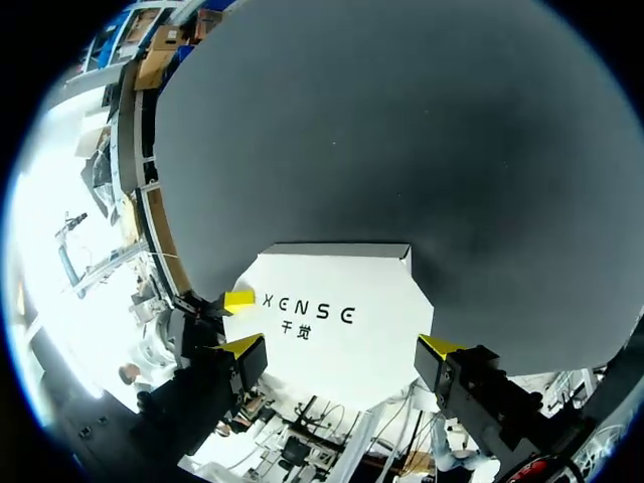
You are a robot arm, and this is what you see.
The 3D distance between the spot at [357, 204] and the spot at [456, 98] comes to 16.1 centimeters.
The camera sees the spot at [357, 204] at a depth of 23.0 centimeters.
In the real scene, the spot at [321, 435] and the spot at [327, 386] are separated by 404.1 centimeters, point to point.
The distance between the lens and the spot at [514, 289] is 17.8 centimeters.
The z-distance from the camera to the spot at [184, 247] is 49.7 centimeters.
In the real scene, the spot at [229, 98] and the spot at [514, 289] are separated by 48.3 centimeters, point to point.
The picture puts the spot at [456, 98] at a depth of 13.5 centimeters.
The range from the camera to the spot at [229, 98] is 23.8 centimeters.
